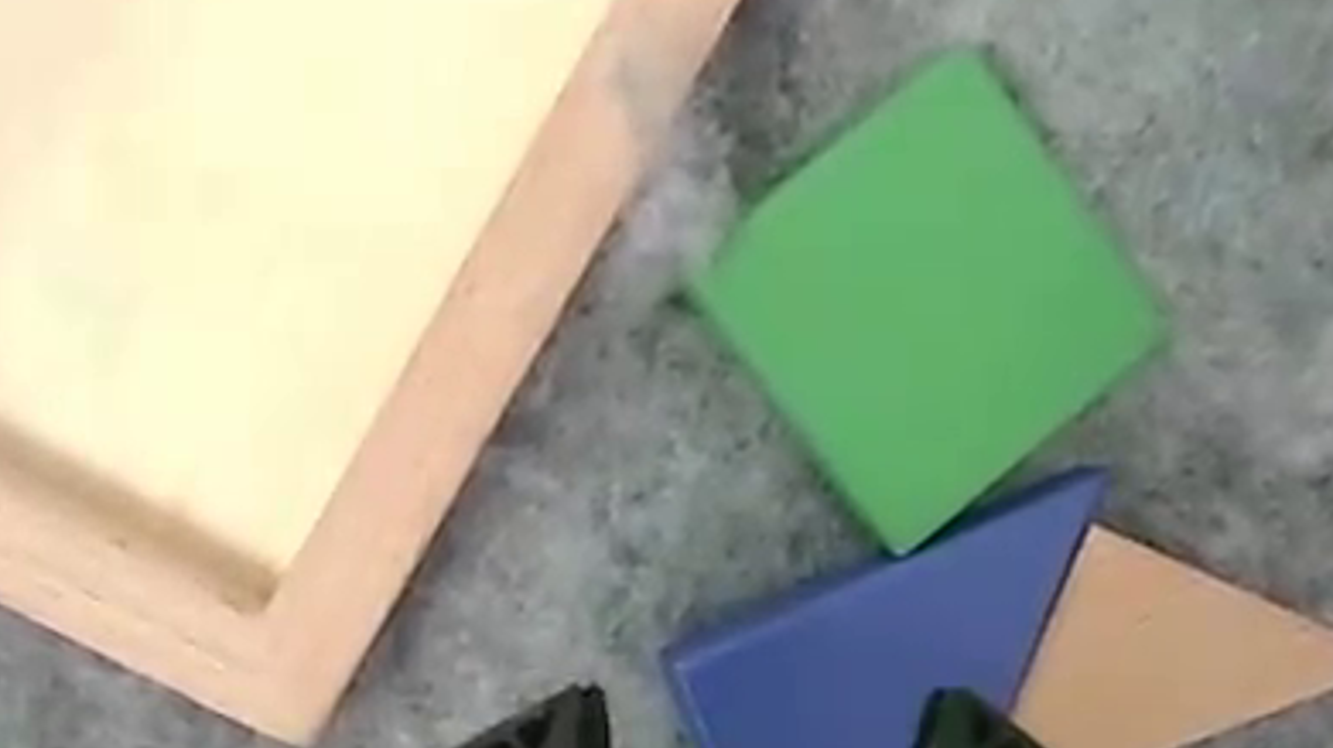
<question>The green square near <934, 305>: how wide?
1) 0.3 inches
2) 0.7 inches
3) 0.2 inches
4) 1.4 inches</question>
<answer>4)</answer>
